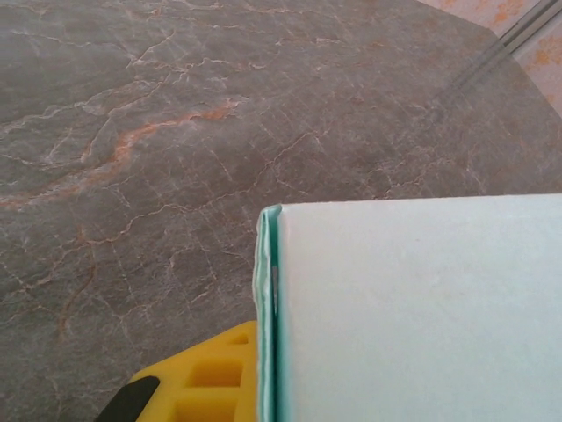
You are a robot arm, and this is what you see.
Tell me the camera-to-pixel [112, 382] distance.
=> Approximately 12.3 centimeters.
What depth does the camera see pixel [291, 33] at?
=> Approximately 29.5 centimeters.
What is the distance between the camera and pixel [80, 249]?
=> Approximately 14.0 centimeters.
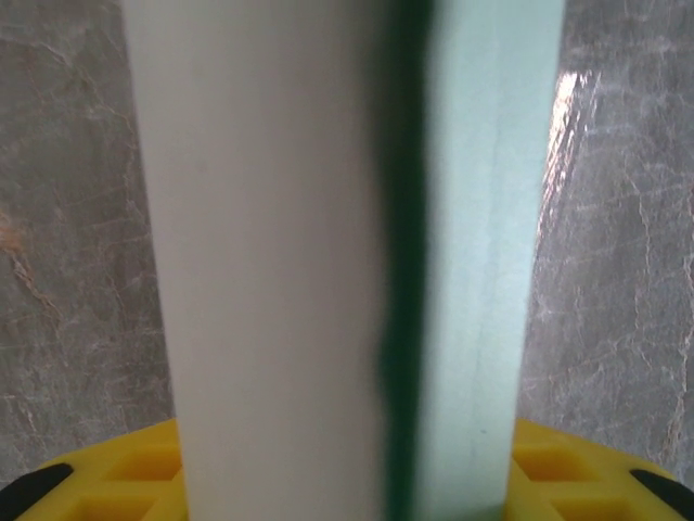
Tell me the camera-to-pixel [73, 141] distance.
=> Approximately 14.1 centimeters.
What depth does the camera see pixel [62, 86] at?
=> Approximately 13.8 centimeters.
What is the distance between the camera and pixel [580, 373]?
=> Approximately 17.1 centimeters.
